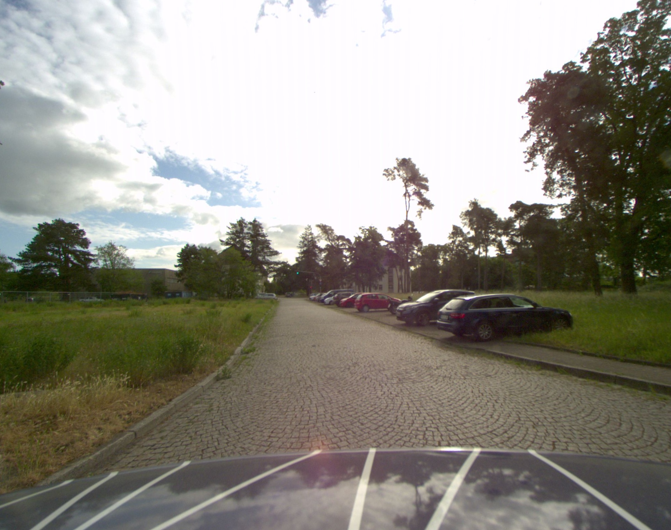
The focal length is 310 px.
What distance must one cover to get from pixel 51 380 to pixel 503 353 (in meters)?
9.65

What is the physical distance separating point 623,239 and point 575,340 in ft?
85.2

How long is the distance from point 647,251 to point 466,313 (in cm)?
2616

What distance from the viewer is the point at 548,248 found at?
66.1 m

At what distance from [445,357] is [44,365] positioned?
8.05m

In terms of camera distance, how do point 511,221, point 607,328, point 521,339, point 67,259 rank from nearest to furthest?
1. point 607,328
2. point 521,339
3. point 511,221
4. point 67,259

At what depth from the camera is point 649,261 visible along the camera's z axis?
2455 centimetres

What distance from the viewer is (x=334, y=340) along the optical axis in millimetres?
10563

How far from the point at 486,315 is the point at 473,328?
664 mm

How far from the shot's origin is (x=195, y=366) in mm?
5940

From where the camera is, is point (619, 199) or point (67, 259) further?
point (67, 259)

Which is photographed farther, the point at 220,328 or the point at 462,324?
the point at 220,328

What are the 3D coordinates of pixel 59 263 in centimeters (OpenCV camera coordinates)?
(-5715, 18, 7355)

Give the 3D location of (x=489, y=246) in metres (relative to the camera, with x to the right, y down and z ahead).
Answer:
(35.55, -4.28, 67.53)

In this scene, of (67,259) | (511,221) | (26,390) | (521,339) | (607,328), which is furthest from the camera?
(67,259)

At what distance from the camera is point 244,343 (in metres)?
10.7

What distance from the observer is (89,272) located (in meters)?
79.4

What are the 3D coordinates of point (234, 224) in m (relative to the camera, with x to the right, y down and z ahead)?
(-24.42, -9.67, 83.13)

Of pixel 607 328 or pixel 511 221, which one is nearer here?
pixel 607 328

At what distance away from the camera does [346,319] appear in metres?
18.2

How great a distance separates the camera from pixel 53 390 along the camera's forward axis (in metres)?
5.73

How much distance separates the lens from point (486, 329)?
8.75 m

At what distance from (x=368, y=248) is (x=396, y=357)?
231 feet
